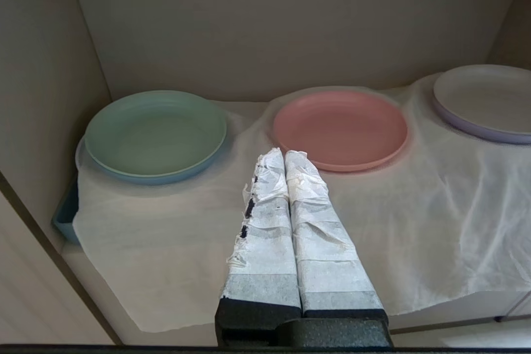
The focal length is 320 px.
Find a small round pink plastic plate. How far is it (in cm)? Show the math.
Location: (342, 126)
Edges: (273, 131), (407, 131)
Apparent span = 407 - 273 = 134 px
Real span: about 19.9 cm
Distance from the camera = focal length * real span / apparent span = 320 * 19.9 / 134 = 47.5 cm
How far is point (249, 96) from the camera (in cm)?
67.0
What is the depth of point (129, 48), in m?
0.59
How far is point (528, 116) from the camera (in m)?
0.48
